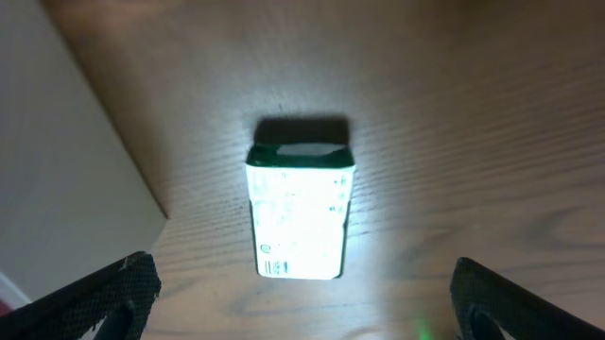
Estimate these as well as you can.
> What's the camera's distance to point (496, 240)? Report lengths in centimeters. No need to be exact.
21
> What's the camera's distance to point (591, 166)? Report lengths in centimeters. No need to be exact.
18
> If I'm looking through this camera, how far away is point (492, 85)? Report lengths in centimeters. No need to be exact.
16
> how far away is point (367, 137) from the camera in this shot
Report lengths in centimeters. No need to be exact.
17
> How far does the camera sit from point (448, 301)? Report lengths in centimeters. No need to be exact.
25
